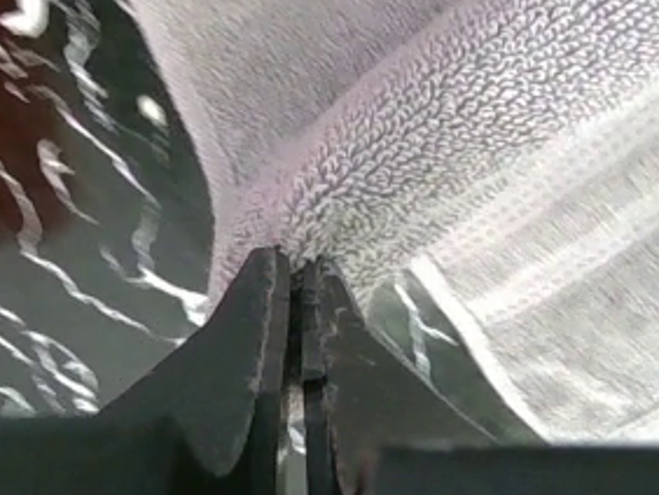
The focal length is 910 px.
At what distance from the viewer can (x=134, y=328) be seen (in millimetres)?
302

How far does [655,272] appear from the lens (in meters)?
0.255

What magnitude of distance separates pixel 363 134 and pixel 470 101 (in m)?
0.018

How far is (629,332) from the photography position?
0.860 feet

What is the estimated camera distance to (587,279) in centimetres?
25.9

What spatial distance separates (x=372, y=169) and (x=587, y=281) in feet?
0.435

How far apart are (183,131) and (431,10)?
3.34 inches

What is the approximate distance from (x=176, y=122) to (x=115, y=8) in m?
0.038

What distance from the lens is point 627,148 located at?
0.243 metres

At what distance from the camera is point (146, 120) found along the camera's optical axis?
275 millimetres

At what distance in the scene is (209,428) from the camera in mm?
80

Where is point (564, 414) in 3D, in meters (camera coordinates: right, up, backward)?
(0.070, -0.049, -0.277)

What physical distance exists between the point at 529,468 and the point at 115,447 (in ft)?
0.052

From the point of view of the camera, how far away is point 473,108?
14.7cm

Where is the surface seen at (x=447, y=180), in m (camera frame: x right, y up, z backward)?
(0.019, 0.011, -0.149)

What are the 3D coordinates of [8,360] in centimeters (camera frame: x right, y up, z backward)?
(-11.1, -3.9, -31.5)

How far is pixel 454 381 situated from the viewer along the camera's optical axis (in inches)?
11.36

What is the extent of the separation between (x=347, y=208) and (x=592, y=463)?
113 millimetres
